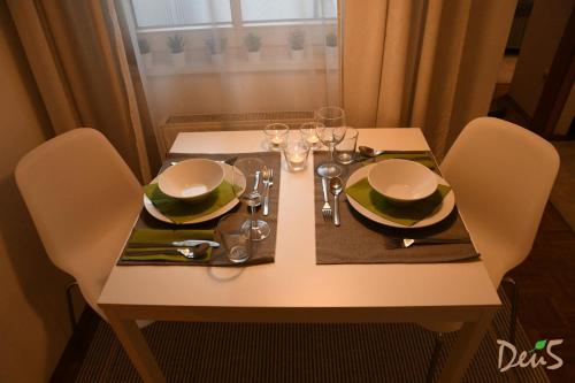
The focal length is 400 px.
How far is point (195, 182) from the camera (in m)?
1.254
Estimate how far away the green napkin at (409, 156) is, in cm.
133.5
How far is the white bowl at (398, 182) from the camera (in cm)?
119.4
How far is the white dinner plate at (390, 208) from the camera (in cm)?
107.4
